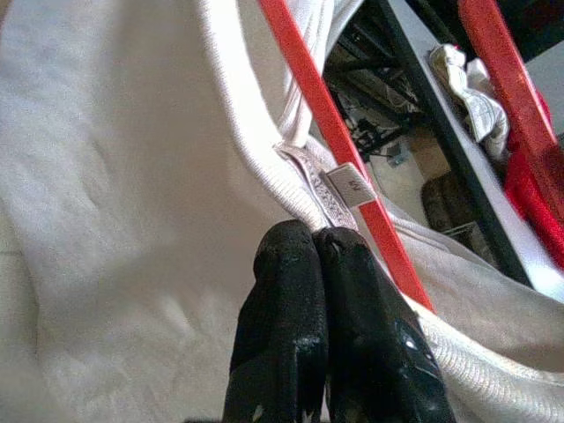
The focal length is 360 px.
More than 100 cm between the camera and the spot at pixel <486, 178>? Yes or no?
no
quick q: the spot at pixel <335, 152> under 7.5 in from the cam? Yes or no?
yes
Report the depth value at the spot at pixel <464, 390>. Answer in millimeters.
95 mm.
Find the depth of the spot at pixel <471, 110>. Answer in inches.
Somewhere near 24.4 in.
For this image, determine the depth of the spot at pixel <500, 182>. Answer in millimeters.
Approximately 641 mm.
